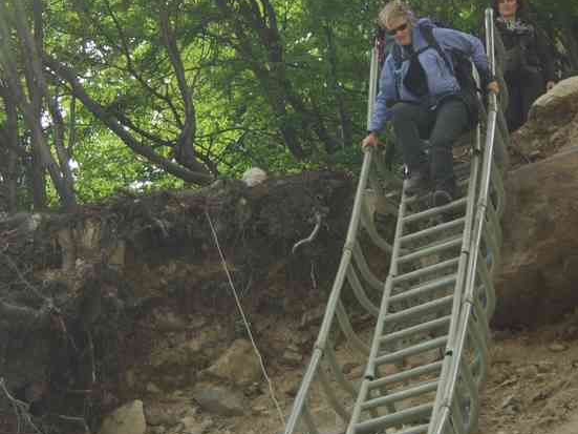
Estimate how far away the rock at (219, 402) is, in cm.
1410.0
